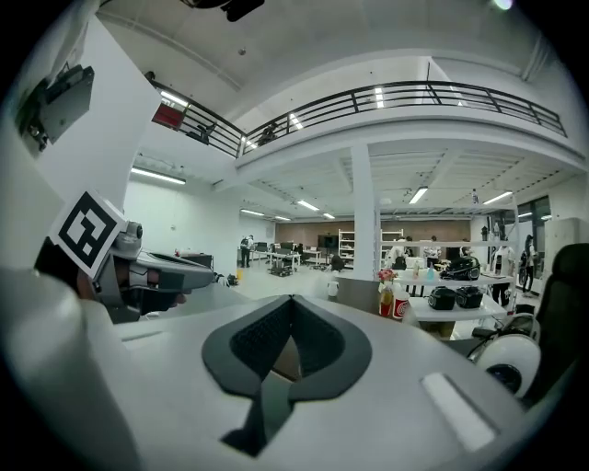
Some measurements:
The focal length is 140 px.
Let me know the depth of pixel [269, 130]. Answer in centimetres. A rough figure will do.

255 centimetres

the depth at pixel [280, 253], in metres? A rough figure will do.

5.41 metres

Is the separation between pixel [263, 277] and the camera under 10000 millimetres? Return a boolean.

true

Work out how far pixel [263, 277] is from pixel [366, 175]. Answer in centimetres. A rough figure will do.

431 centimetres

